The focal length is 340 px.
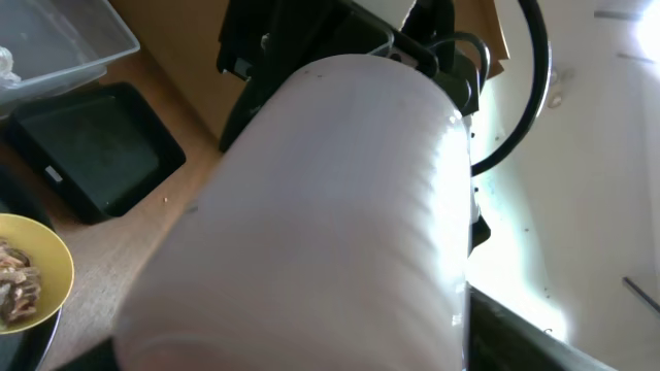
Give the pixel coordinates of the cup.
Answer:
(308,227)

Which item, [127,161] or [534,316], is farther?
[534,316]

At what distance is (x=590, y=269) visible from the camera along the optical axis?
8.337ft

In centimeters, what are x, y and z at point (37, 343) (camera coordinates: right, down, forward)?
(-31.1, 16.6, 35.0)

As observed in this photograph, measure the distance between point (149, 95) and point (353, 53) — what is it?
29.18 inches

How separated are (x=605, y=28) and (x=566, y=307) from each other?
2.045 meters

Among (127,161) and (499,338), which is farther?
(127,161)

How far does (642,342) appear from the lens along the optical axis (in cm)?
264.0

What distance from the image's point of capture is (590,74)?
2149 millimetres

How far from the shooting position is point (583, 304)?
2622 millimetres

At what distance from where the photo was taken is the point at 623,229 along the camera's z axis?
95.47 inches

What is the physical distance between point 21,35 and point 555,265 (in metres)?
3.127

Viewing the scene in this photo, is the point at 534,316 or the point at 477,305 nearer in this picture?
the point at 477,305

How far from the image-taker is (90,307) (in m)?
0.419

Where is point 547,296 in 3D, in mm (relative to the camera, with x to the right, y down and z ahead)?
(1706, 879, 2638)

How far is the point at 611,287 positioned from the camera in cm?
256.0

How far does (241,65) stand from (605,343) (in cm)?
362.4

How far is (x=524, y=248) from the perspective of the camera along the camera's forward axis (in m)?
2.553
